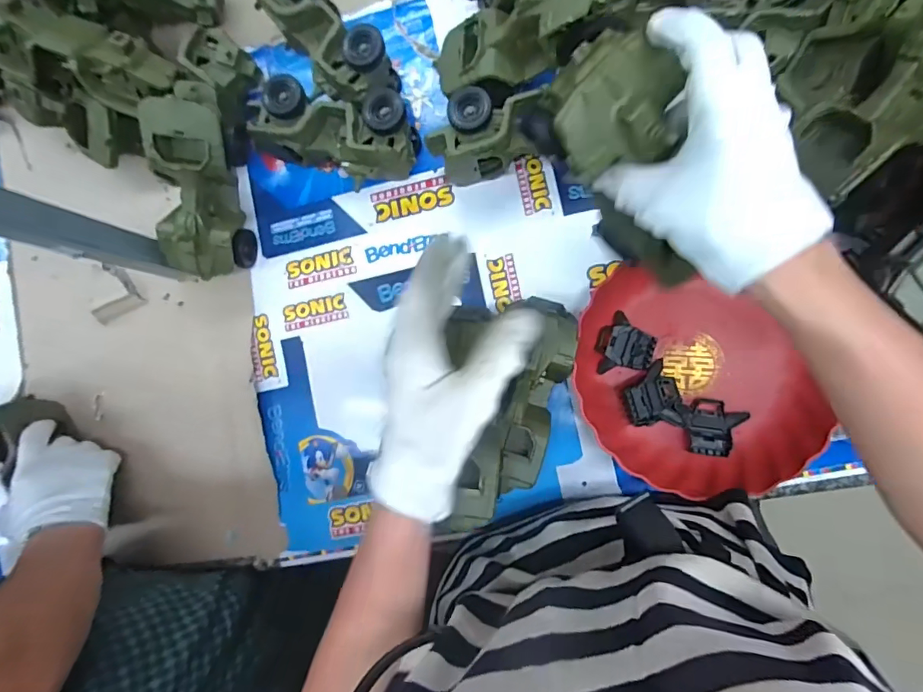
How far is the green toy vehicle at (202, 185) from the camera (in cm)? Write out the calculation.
Edges: (178, 80), (217, 276)
Physical span ≈ 21.2 cm
Span in the image = √((217 − 178)² + (276 − 80)²) = 200 px
Focal length ≈ 480 px
Distance = focal length × physical span ÷ span in the image = 480 × 21.2 ÷ 200 = 50.9 cm
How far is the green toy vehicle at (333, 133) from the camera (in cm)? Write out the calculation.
Edges: (248, 120), (421, 141)
Physical span ≈ 19.2 cm
Span in the image = √((421 − 248)² + (141 − 120)²) = 174 px
Distance = focal length × physical span ÷ span in the image = 480 × 19.2 ÷ 174 = 53.0 cm
